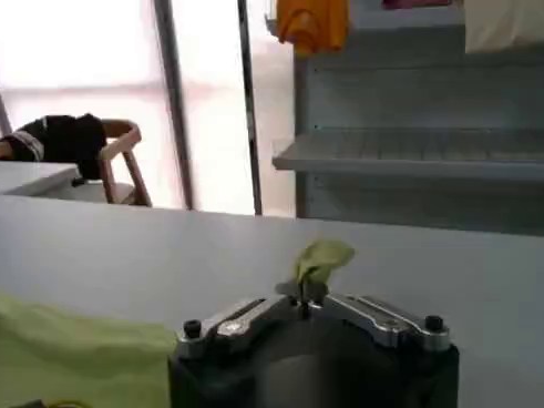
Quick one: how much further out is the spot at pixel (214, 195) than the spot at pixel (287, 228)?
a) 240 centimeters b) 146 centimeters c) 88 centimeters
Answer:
b
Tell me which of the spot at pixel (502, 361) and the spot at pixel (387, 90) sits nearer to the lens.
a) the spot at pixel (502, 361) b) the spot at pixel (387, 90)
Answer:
a
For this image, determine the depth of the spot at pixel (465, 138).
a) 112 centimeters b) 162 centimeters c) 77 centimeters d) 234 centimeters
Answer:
a
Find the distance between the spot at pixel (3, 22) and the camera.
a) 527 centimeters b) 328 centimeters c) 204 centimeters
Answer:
c
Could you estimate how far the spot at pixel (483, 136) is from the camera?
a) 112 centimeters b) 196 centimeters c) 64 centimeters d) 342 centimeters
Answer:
a
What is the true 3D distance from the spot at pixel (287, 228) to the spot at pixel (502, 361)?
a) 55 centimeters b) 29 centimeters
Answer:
b
